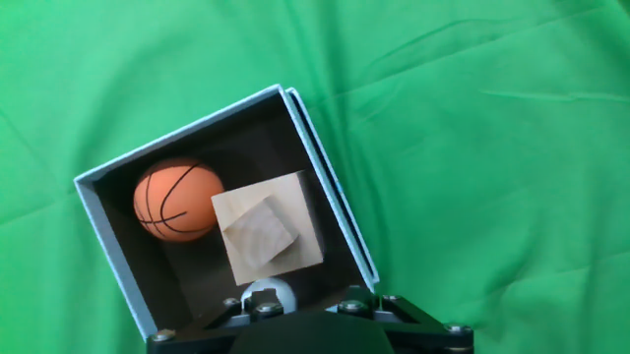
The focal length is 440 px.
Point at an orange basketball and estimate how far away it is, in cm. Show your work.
Location: (180, 183)
Opposite edges: (178, 158), (178, 241)
Size in the image = 241 - 158 = 83 px
Physical size ≈ 5.6 cm
Depth = focal length · physical size / size in the image = 440 · 5.6 / 83 = 29.7 cm
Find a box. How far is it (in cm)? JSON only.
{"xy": [254, 139], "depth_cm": 34.3}
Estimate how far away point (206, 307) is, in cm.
34.9
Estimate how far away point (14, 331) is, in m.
0.367
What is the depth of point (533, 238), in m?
0.330
